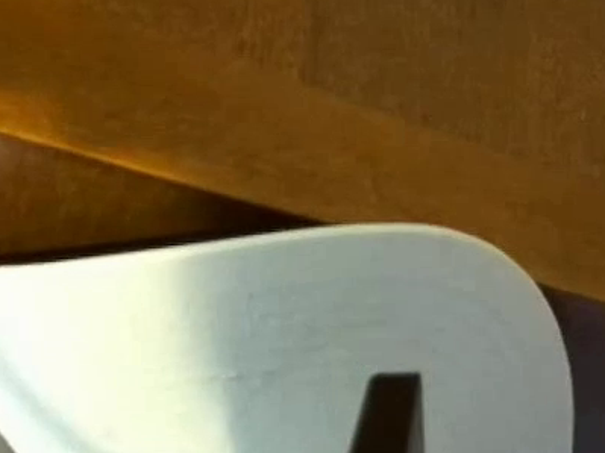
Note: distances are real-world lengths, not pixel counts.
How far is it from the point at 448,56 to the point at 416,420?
0.145 metres

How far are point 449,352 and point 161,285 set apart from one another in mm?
64

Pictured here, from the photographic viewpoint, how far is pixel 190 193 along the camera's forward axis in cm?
22.4

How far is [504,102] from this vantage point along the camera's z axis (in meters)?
0.271

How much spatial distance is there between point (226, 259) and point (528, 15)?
4.82 inches

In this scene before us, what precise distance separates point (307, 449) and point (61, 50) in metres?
0.096

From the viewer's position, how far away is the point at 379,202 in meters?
0.240

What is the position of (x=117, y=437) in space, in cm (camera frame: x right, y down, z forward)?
(-3.8, 4.5, 24.6)

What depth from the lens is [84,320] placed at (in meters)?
0.228

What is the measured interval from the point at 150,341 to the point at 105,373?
0.046 feet

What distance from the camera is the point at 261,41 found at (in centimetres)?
24.7

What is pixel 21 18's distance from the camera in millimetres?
224

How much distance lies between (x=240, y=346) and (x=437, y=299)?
41mm

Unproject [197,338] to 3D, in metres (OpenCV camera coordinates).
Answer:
(-0.020, 0.022, 0.227)

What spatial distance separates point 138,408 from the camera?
0.240 meters

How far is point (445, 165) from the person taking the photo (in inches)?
9.93

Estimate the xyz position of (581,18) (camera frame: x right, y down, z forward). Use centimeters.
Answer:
(7.7, -5.8, 30.2)

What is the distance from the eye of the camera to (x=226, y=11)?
0.810ft
